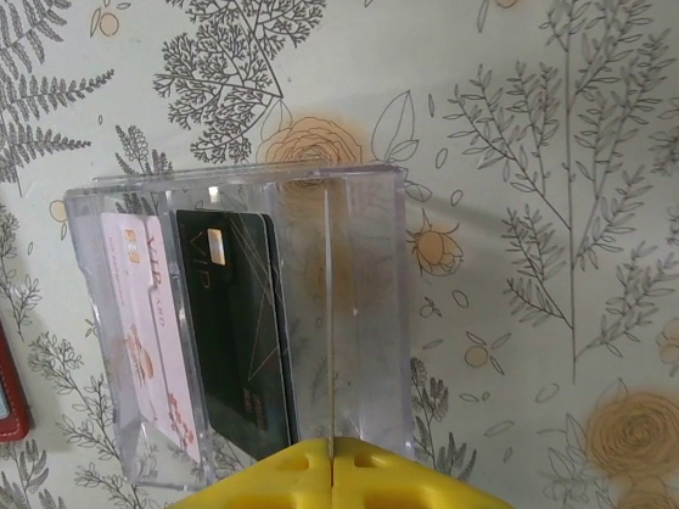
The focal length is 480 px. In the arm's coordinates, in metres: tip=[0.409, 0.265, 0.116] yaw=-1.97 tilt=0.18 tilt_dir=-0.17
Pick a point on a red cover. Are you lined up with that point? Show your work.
Red cover: at (9, 429)
Spot straight below the gripper: (336, 311)
Error right in the picture ~ -0.148 m
Error up in the picture ~ -0.059 m
Picture right, in the arm's axes = (cos(yaw), sin(yaw)) = (cos(-1.97), sin(-1.97)) = (-0.389, -0.921)
Picture up, in the arm's axes = (-sin(yaw), cos(yaw)) = (0.921, -0.389)
Move = error right * picture right + error up * picture up = -0.148 * (-0.389, -0.921) + (-0.059) * (0.921, -0.389) = (0.003, 0.159) m
Target = tip + move = (0.409, 0.265) + (0.003, 0.159) = (0.412, 0.424) m
Distance to move = sqrt(0.003**2 + 0.159**2) = 0.159 m
Lined up (within 0.02 m)? 0.159 >= 0.02, so no
